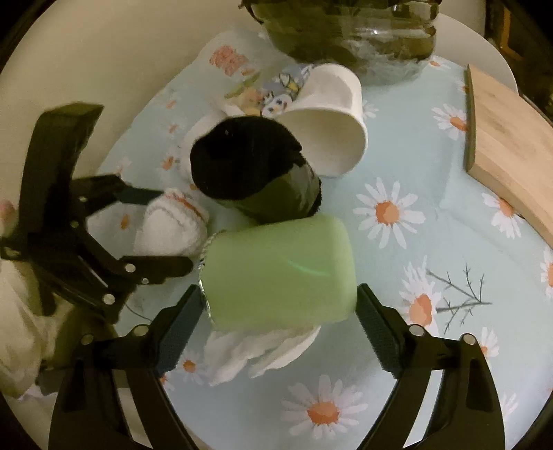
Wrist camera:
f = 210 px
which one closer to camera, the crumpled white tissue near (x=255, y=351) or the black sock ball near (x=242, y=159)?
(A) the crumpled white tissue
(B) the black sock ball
(B) the black sock ball

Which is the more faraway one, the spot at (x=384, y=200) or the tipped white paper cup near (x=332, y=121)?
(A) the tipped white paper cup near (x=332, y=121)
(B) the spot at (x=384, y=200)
(B) the spot at (x=384, y=200)

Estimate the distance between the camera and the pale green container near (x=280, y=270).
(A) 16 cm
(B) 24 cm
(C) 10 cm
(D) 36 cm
(C) 10 cm

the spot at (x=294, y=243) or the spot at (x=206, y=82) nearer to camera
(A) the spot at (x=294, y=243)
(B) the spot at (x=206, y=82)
(A) the spot at (x=294, y=243)

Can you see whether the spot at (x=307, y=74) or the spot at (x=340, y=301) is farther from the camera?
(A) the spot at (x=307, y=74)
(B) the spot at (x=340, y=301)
(A) the spot at (x=307, y=74)

